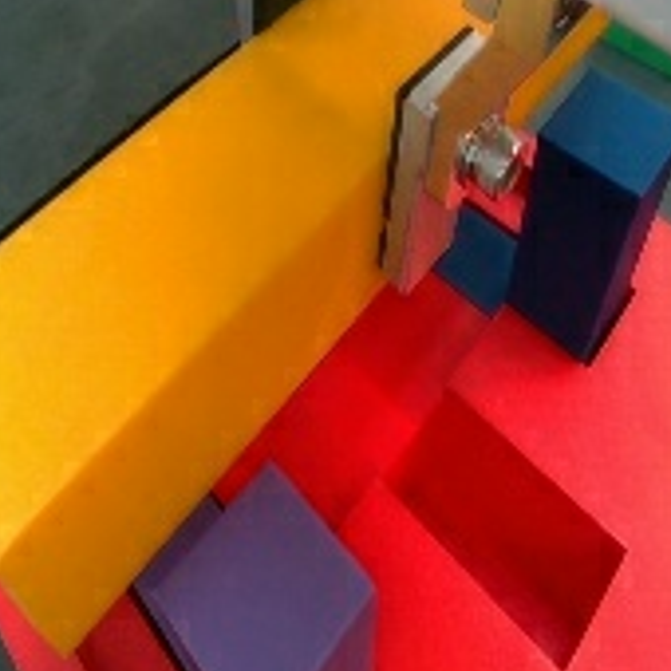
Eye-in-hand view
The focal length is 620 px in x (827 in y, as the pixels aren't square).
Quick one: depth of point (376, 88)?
12.2 cm
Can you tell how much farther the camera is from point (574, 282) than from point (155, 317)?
9.2 cm
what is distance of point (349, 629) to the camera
11.4 cm
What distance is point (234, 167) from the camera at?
11.1 cm
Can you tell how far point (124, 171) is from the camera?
11.0 cm
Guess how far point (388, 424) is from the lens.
20.6 cm
